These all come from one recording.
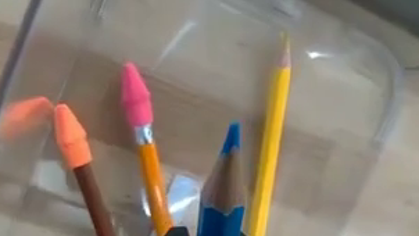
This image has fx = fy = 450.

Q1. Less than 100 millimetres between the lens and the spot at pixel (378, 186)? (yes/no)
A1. no

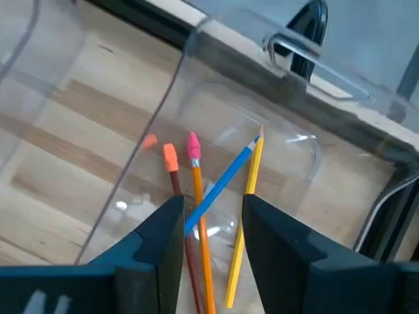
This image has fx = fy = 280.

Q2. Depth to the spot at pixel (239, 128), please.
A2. 279 millimetres

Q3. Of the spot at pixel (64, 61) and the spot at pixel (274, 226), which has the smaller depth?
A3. the spot at pixel (274, 226)

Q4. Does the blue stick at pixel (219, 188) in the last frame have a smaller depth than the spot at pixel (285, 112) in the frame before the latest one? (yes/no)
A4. no

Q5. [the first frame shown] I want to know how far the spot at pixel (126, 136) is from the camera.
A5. 194 millimetres

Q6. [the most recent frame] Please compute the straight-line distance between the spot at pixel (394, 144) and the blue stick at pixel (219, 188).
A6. 183 millimetres

